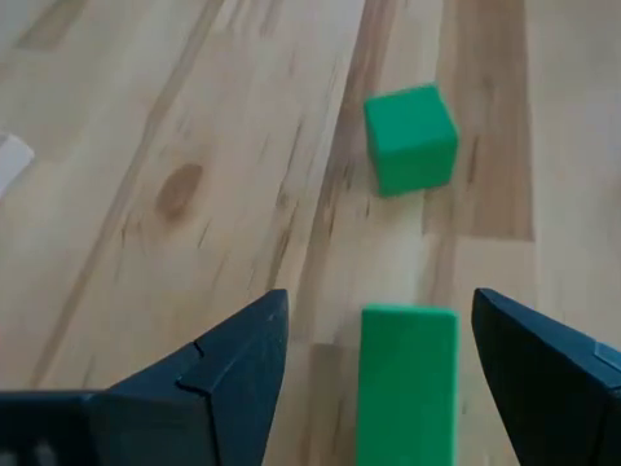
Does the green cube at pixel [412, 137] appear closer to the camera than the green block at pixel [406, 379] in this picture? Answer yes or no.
No
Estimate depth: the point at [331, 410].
14cm
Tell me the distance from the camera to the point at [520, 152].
18cm
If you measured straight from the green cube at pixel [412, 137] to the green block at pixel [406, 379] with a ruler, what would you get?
8cm
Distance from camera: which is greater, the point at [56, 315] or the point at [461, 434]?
The point at [56, 315]
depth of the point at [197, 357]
7cm
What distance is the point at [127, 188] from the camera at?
20cm
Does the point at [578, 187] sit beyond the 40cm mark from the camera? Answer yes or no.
No
